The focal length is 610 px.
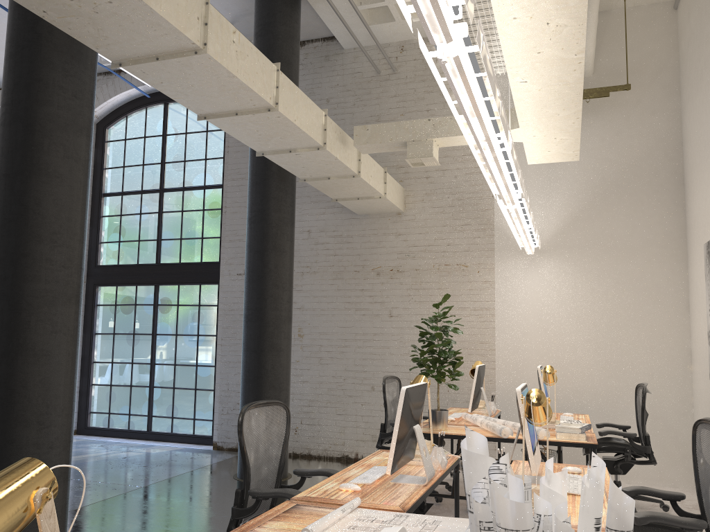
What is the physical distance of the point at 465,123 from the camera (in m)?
4.97

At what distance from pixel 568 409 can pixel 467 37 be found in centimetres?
539

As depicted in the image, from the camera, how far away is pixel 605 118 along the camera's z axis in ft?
22.5

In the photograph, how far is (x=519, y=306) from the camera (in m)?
6.94

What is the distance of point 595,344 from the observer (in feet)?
21.8

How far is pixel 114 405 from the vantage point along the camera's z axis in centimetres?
897

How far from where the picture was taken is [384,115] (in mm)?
7721

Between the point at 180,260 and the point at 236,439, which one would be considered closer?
the point at 236,439

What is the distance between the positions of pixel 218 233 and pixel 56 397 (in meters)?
5.30

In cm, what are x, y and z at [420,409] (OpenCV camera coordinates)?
(34, 70, 320)

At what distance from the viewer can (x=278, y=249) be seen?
6.50m

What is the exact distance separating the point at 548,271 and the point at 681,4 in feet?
10.2

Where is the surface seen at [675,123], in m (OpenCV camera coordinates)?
(3.45, -1.63, 6.61)

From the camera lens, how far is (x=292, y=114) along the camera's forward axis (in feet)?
14.6

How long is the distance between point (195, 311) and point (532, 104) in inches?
231

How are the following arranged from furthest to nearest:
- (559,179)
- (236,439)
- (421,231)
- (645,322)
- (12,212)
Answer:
1. (236,439)
2. (421,231)
3. (559,179)
4. (645,322)
5. (12,212)

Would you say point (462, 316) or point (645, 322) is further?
point (462, 316)

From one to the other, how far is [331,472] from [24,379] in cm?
181

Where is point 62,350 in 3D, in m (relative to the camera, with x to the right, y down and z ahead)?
(-1.72, 0.44, 3.62)

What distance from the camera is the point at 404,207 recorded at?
7504mm

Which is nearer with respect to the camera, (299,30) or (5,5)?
(299,30)

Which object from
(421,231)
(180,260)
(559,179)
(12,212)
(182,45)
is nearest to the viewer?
(182,45)

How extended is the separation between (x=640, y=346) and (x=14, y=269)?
5.83 meters
